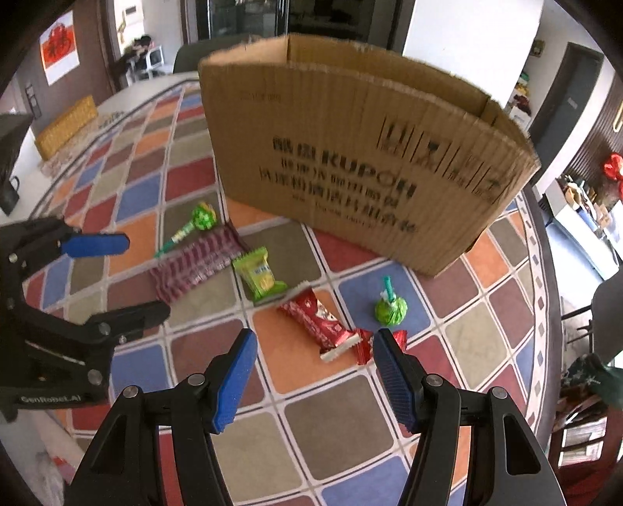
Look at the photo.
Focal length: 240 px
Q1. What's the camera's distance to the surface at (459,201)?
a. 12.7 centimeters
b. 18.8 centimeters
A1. a

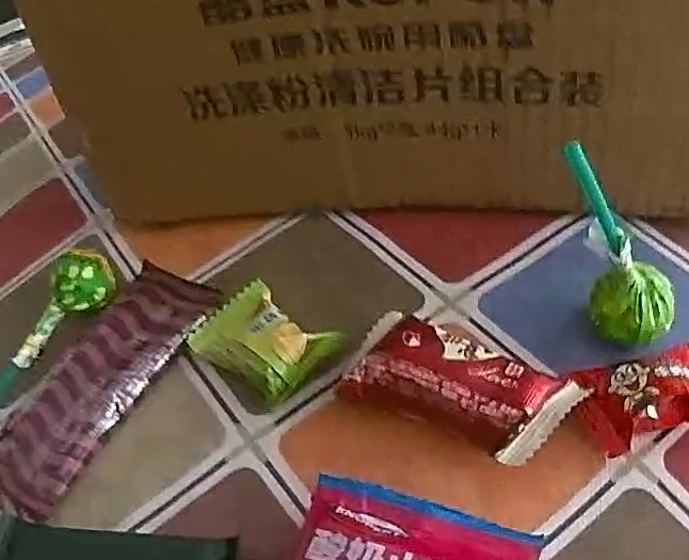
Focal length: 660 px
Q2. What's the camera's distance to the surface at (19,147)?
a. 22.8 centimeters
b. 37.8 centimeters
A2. b

